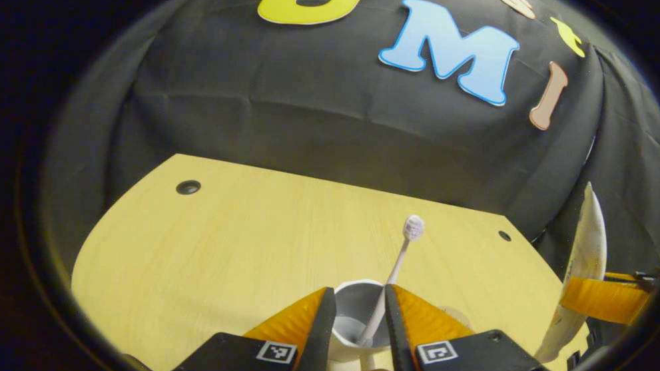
As for the wooden desktop located at (210, 254) and the white cup located at (351, 348), the farther away is the wooden desktop.
The estimated distance from point (442, 57) to the white cup located at (351, 348) is 68 centimeters.
In the depth comparison of point (254, 76) and point (214, 311), the closer one is point (214, 311).
Point (238, 98) is at a depth of 50 centimeters.
From the lens, point (188, 170) is about 46 centimeters away.
Point (366, 260) has a depth from the camera of 33 centimeters.
Seen from the camera, point (442, 57) lies at a depth of 42 centimeters.
The distance between the camera and point (318, 156) comes out to 56 centimeters.
